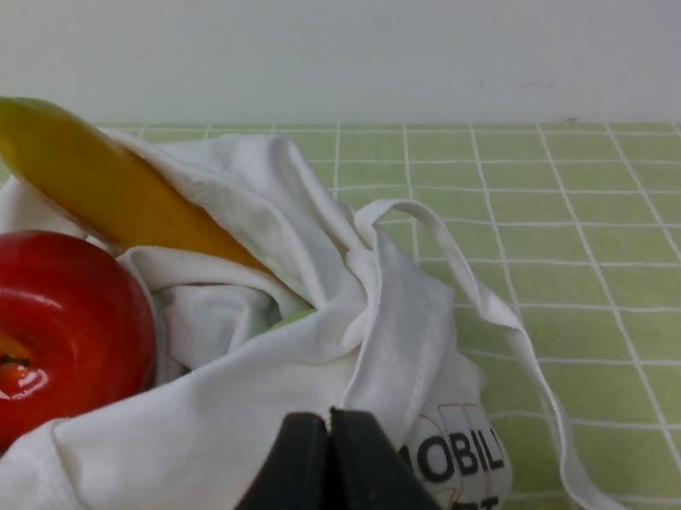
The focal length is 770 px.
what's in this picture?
a white cloth bag with a shiny red fruit and a long yellow fruit sits on a green checked surface, with dark gripper tips at the bottom edge.

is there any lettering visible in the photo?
yes, there's some printed lettering near the bottom.

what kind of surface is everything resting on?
a green surface with a white grid pattern

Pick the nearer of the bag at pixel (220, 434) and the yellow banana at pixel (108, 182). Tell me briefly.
The closer one is the bag.

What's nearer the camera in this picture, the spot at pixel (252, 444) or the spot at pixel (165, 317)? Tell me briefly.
The spot at pixel (252, 444).

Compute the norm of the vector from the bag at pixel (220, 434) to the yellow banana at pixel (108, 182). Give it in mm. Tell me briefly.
My estimate is 106 mm.

